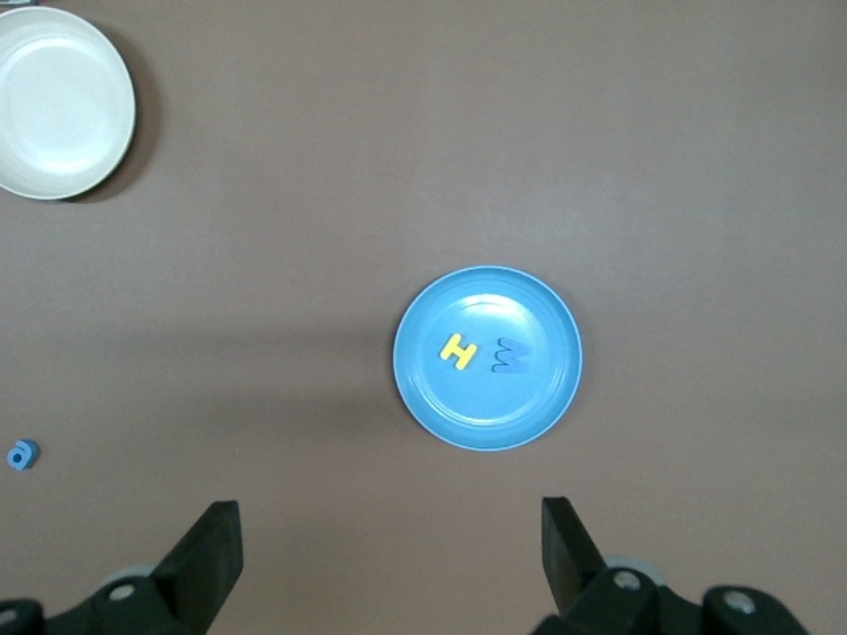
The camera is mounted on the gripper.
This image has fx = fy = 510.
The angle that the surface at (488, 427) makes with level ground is 20°.
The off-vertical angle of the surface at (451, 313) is 86°.
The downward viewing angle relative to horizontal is 85°.
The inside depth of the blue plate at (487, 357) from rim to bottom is 0.016 metres.
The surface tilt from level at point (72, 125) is 1°.
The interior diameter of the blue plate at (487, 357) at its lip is 0.186 metres.
